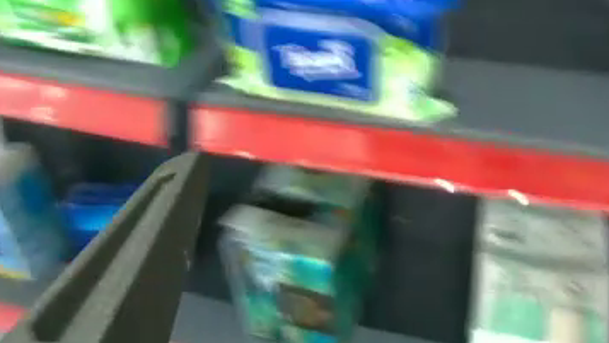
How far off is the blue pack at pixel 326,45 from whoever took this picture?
431 millimetres
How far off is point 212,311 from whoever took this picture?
790 millimetres
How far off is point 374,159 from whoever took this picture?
455 millimetres
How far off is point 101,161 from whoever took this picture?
884 millimetres
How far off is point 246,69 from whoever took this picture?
476 millimetres
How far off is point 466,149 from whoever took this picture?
426 millimetres
